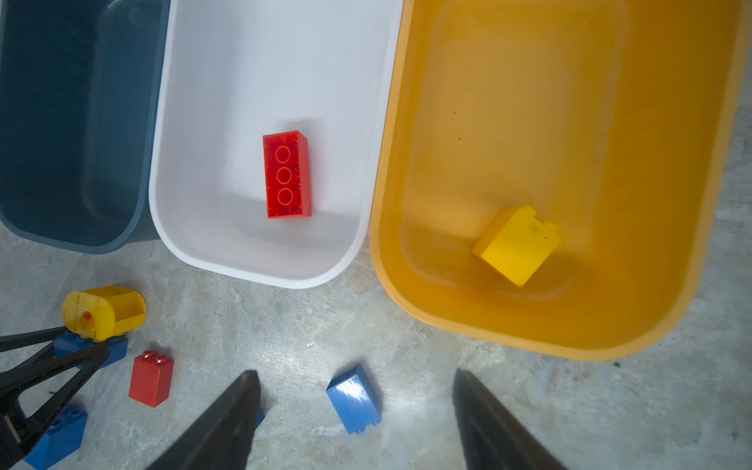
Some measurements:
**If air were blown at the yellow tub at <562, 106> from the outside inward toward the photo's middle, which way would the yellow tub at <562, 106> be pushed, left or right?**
Left.

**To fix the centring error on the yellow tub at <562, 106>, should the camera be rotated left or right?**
Right.

